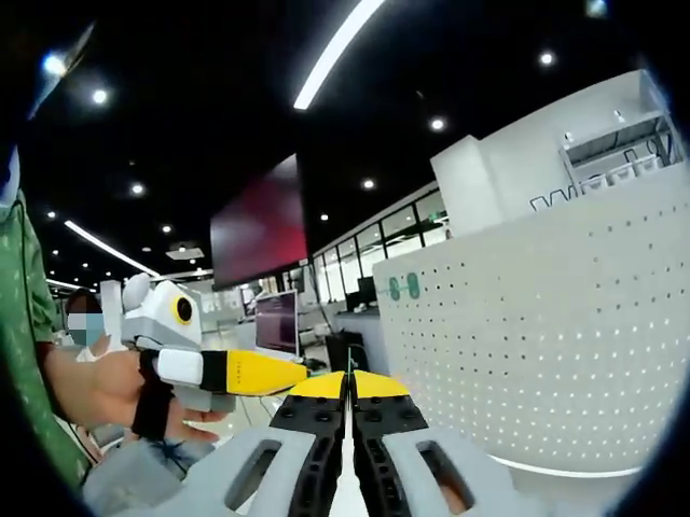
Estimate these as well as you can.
[request] What's the 3D distance pixel (383, 353) to pixel (369, 250)? (Unit: mm)
[reply] 3131
[request] Could you work out the distance between pixel (467, 297) and pixel (519, 387)? (Unit: mm)
[reply] 149
[request] Tell me how far into the scene pixel (405, 207) sits, measured from the camera. (Unit: mm)
[reply] 4237
[request] Which of pixel (519, 387) and pixel (369, 250) is at the greater distance from the camera?
[reply] pixel (369, 250)
